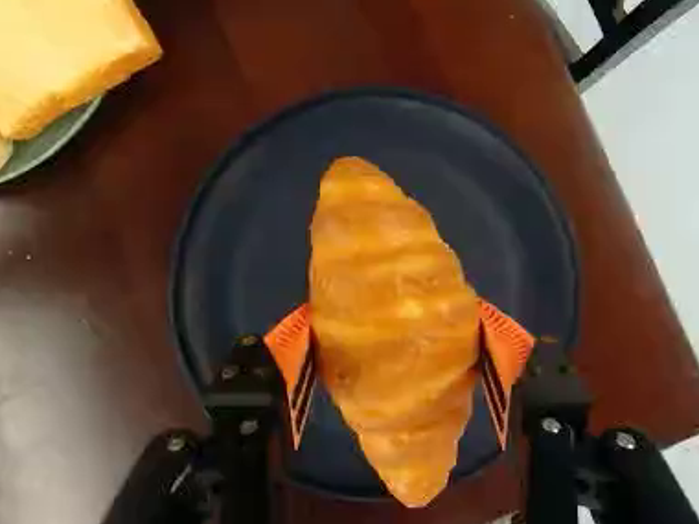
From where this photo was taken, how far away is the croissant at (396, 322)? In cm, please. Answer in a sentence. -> The camera is separated from the croissant at (396, 322) by 15.3cm.
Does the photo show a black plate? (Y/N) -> Y.
